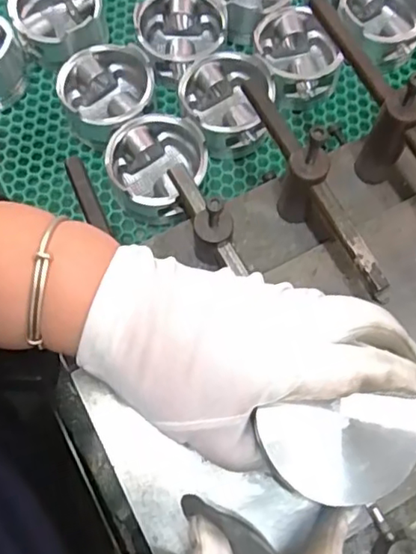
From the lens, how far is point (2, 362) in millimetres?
308

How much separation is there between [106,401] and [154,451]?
39mm

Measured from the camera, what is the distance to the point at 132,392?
26.4 centimetres

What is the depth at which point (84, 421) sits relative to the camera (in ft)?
1.509

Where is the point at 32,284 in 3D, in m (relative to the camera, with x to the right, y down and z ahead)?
(-0.076, 0.003, 0.262)

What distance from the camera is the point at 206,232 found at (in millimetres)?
338

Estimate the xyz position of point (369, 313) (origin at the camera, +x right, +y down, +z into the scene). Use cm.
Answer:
(7.8, 1.7, 28.2)

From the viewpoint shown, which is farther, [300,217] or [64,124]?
[64,124]

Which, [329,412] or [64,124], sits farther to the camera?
[64,124]

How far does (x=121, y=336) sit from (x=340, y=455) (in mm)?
115

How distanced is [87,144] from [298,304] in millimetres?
314

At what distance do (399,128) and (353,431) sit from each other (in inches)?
6.77

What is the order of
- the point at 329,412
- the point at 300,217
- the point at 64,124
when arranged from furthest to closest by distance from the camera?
1. the point at 64,124
2. the point at 300,217
3. the point at 329,412

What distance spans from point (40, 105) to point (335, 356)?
39.8 cm

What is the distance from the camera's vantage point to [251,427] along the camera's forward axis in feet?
0.926

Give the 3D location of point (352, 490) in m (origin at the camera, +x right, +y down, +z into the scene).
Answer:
(0.065, 0.096, 0.271)

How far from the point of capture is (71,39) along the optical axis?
51.3 centimetres

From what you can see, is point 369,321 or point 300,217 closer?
point 369,321

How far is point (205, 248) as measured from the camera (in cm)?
34.3

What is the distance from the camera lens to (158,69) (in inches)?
20.62

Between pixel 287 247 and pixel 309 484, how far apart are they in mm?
154

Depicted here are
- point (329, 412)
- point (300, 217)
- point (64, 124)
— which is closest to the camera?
point (329, 412)

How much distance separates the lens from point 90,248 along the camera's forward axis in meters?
0.270
